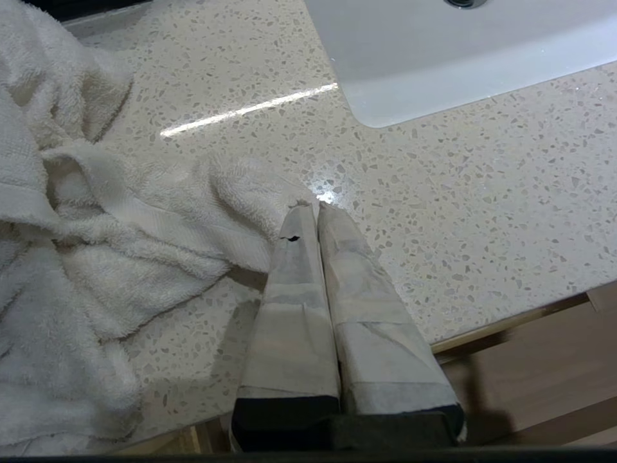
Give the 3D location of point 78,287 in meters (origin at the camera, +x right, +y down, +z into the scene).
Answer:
(-0.113, 0.028, 0.194)

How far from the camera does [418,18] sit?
1.595ft

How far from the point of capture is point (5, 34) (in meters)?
0.200

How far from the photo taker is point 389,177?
0.814ft

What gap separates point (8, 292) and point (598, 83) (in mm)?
361

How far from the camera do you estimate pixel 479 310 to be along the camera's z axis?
0.742ft

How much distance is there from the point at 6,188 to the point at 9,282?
4.6cm

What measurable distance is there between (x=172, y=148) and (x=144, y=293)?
3.63 inches

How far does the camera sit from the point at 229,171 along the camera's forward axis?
203mm

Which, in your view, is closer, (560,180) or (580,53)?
(560,180)

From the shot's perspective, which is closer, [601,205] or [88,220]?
[88,220]

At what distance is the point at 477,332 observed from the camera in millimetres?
222

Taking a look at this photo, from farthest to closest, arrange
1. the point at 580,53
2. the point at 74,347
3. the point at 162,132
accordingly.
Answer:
1. the point at 580,53
2. the point at 162,132
3. the point at 74,347

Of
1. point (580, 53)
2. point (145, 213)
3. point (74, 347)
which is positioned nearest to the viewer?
point (74, 347)

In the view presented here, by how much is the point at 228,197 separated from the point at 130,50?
5.74 inches

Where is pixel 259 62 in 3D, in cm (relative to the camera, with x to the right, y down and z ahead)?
(-3.2, -11.0, 26.9)

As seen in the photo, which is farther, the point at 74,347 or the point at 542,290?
the point at 542,290

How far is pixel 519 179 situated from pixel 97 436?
0.269 m

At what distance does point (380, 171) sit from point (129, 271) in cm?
15.1

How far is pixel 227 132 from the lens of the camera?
0.251 metres

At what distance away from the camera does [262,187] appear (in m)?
0.204

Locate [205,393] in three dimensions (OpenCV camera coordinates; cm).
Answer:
(-5.2, 8.2, 20.3)

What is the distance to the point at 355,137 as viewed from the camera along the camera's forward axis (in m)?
0.256
